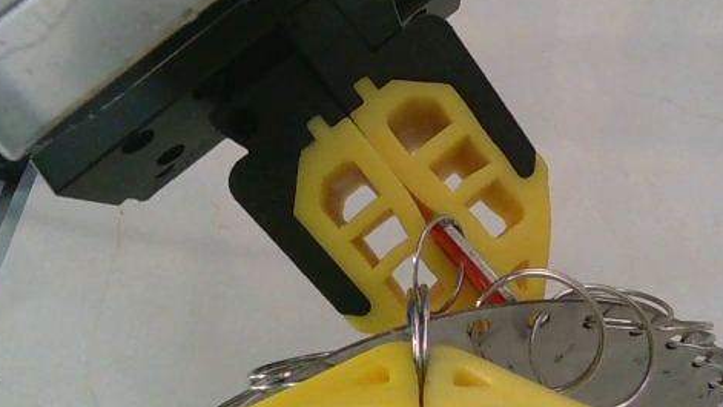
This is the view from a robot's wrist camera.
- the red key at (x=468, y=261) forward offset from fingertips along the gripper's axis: 1.3 inches
